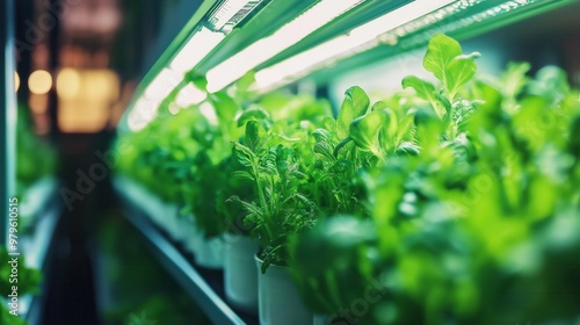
1. Does the white plastic pot at (240, 272) lie farther from the camera than the green leaf at (352, 109)? Answer yes or no.
Yes.
2. Does pixel (558, 30) lie farther from the camera than pixel (336, 231)? Answer yes or no.
Yes.
3. Does pixel (553, 190) lie farther from the camera than pixel (4, 229)? Answer yes or no.
No.
4. What's the distance between the green leaf at (352, 109) and the white plastic pot at (240, 272)? I need it in m.
Approx. 0.260 m.
5. Estimate the distance that separates pixel (336, 231) and pixel (4, 229). I need it in m.
Approx. 0.708 m.
